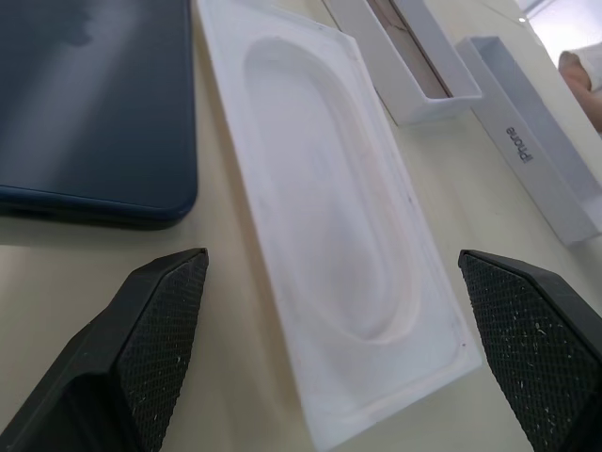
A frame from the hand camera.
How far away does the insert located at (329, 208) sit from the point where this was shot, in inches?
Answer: 5.6
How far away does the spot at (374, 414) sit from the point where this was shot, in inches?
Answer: 4.2
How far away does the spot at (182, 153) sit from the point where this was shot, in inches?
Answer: 4.0
